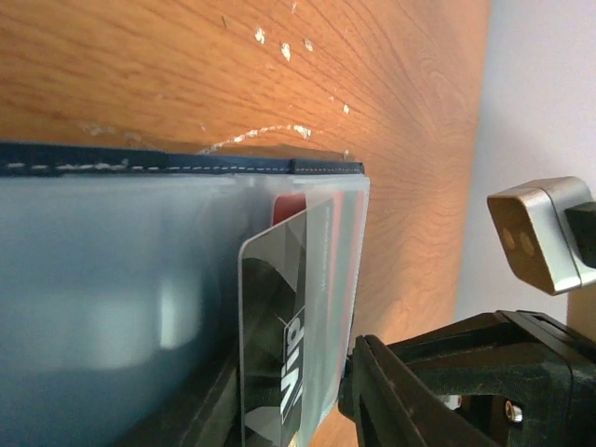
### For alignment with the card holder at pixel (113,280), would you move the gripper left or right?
left

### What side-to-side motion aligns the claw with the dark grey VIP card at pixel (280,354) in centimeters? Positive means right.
-0.5

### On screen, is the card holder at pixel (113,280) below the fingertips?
no

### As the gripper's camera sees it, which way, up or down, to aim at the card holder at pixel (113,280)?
up

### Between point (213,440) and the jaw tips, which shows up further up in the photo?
the jaw tips

